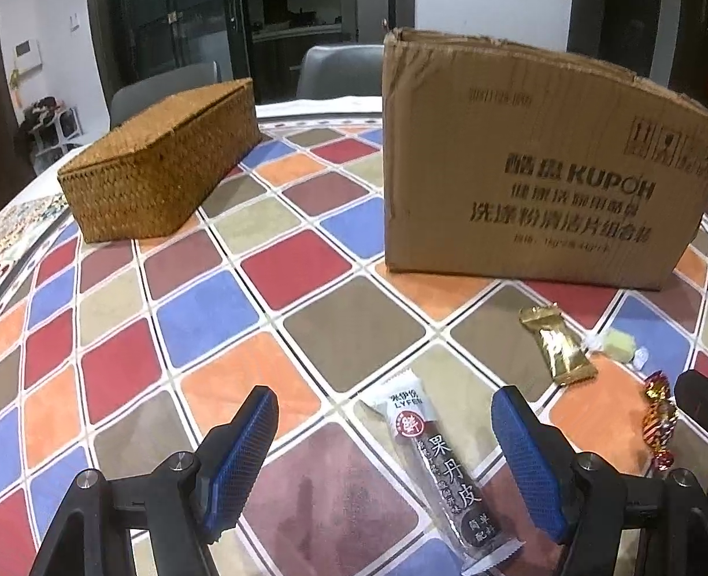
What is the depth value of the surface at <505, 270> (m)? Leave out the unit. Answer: 0.228
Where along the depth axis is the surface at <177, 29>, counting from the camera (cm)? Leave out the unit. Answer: 119.6
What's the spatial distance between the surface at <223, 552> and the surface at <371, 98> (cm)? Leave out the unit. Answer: 68.1
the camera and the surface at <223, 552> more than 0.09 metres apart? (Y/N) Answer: Y
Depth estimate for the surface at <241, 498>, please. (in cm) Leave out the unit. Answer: 7.9
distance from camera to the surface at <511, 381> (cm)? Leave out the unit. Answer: 17.8
